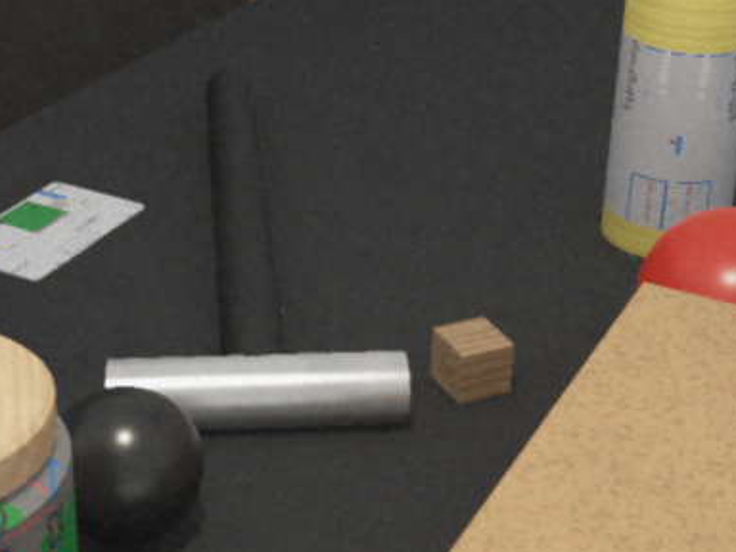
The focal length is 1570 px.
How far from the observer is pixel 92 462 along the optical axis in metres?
0.491

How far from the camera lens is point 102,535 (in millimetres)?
501

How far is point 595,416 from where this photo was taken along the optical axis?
49.3cm

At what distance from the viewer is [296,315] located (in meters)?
0.660

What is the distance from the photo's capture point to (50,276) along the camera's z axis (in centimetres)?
68.2

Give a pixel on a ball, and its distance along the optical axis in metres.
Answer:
(131, 464), 0.491 metres

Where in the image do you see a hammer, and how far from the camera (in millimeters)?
(253,315), 608 millimeters

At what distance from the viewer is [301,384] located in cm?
57.2

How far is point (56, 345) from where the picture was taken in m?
0.631

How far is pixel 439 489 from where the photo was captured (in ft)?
1.825

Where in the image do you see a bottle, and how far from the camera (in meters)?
[683, 68], 0.671 meters
